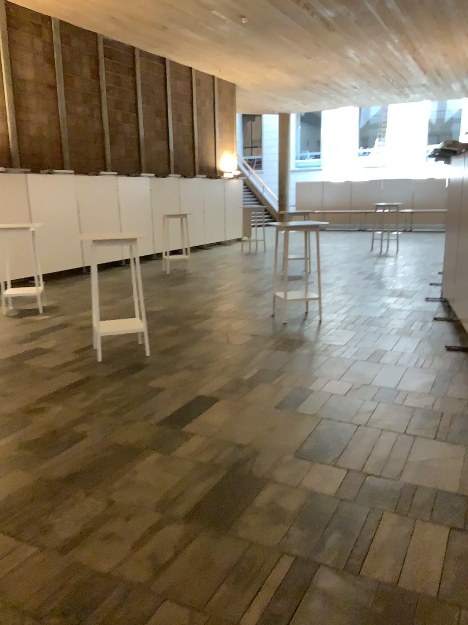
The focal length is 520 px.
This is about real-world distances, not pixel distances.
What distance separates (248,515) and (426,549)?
824 millimetres

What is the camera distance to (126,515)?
2.57 meters

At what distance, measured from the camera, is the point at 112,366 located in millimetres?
4738

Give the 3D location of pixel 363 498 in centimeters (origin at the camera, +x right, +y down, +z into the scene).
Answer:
(67, 99, 270)

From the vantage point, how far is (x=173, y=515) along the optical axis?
101 inches

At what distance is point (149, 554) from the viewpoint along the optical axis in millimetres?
2295

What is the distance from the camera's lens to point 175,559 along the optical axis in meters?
2.26

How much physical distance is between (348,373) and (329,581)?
256 cm

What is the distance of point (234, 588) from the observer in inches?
82.4

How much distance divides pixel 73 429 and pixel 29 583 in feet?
4.64

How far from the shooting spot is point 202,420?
3639 millimetres

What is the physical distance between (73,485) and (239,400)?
4.88 feet

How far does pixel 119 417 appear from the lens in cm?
368

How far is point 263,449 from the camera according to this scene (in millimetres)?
3227

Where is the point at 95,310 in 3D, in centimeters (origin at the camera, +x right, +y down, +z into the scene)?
(-132, 4, 498)

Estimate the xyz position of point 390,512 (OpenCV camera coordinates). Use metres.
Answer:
(0.78, 1.02, 2.57)

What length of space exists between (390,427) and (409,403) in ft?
1.60
